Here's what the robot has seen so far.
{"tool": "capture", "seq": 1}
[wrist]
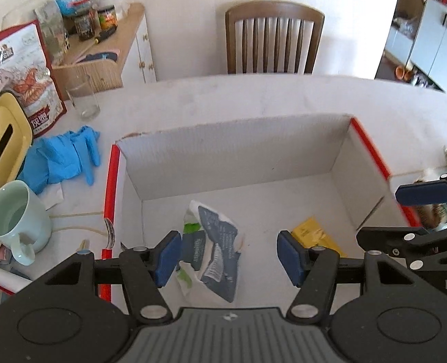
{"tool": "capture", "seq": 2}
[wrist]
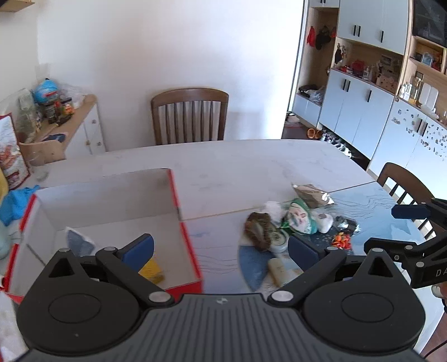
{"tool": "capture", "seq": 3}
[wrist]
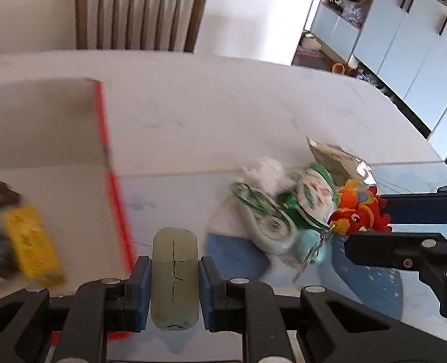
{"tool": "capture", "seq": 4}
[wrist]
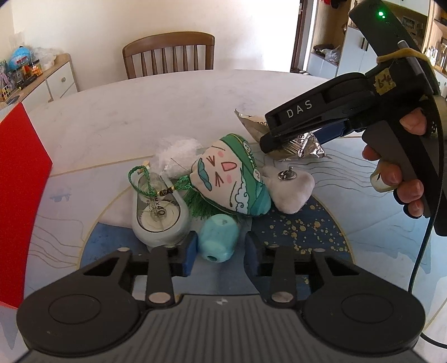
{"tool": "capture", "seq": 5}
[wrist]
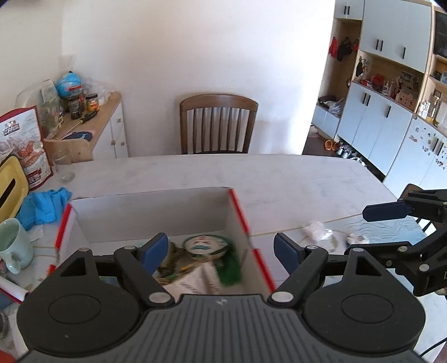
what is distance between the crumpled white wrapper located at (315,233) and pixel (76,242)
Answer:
44.6 centimetres.
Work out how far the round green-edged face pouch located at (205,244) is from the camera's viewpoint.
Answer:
31.2 centimetres.
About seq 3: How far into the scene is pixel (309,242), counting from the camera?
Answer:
34.4 centimetres.
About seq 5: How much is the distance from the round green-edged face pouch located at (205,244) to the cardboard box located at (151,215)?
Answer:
10.5 centimetres.
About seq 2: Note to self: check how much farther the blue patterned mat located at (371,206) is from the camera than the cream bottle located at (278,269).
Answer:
15.5 centimetres.
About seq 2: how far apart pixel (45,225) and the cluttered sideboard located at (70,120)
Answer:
67.4 centimetres.
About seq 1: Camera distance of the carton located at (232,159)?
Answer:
30.2 centimetres.
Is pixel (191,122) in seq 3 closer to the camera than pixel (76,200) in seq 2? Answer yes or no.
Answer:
No.
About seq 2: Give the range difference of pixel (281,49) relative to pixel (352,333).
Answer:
107.1 centimetres.
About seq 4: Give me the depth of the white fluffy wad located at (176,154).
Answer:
20.6 centimetres.
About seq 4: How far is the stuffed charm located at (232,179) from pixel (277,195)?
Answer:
4.5 centimetres.
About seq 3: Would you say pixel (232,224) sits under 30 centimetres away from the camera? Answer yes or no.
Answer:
No.
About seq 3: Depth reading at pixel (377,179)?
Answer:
49.0 centimetres.
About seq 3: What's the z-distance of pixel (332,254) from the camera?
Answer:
36.7 centimetres.
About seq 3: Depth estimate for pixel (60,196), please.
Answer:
32.3 centimetres.
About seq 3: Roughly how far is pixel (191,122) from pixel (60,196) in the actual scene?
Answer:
20.9 centimetres.
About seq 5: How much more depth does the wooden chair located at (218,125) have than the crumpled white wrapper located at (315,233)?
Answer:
81.0 centimetres.
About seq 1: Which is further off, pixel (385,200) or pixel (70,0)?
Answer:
Pixel (70,0).
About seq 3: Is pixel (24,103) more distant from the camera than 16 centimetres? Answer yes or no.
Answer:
Yes.
